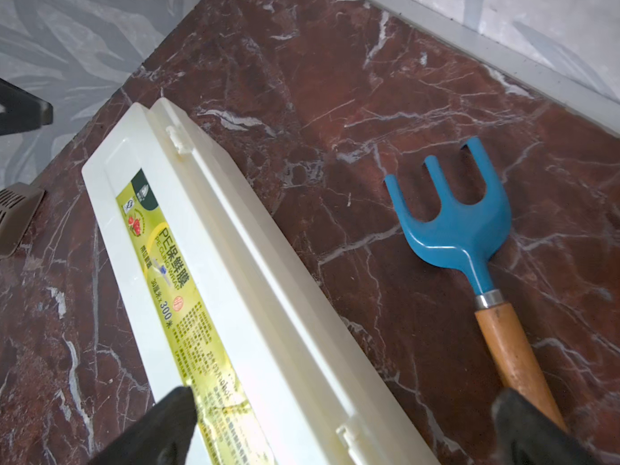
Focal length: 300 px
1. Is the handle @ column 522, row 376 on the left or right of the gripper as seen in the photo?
right
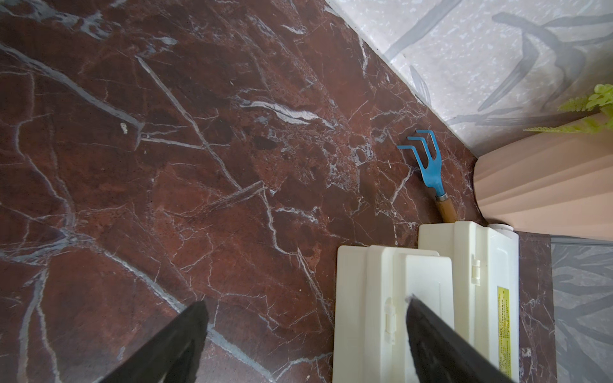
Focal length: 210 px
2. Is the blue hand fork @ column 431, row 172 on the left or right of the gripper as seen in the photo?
right
